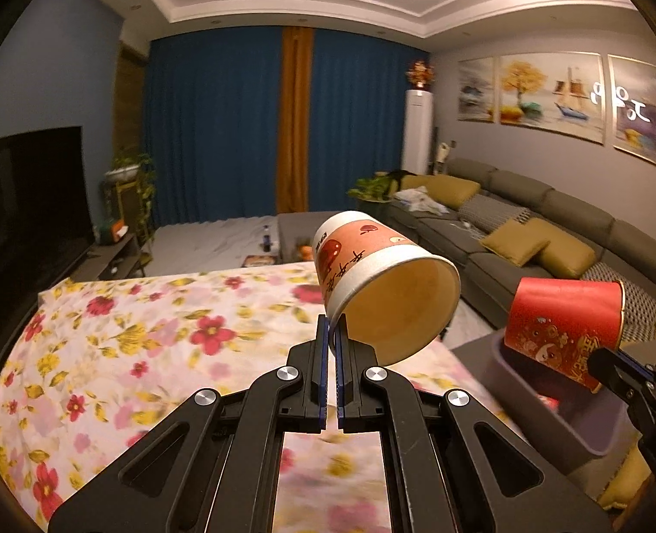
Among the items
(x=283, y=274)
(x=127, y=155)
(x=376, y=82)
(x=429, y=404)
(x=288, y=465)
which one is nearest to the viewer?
(x=429, y=404)

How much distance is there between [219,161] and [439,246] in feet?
8.149

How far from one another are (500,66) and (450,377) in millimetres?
3002

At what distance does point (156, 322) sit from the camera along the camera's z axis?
0.350 m

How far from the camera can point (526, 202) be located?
5.486 feet

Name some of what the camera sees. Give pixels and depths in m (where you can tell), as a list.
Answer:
- purple trash bin [551, 410]
- floral cloth [140, 328]: 0.330 m
- grey sofa [576, 216]

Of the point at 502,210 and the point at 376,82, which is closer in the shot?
the point at 502,210

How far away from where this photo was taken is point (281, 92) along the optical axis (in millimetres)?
2500

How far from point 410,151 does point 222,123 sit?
7.571 ft

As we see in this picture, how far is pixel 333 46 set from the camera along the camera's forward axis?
2346 mm

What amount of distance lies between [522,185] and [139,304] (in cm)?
250.7

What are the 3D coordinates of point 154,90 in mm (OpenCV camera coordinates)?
(-2018, -2001, 2020)

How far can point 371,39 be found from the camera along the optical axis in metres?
2.361

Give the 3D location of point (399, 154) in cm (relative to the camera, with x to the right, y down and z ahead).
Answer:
(95.2, -147.9, 317.5)

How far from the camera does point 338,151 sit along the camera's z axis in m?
2.993

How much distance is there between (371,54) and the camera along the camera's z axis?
8.118ft

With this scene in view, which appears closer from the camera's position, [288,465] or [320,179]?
[288,465]

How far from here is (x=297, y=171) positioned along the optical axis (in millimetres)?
2974
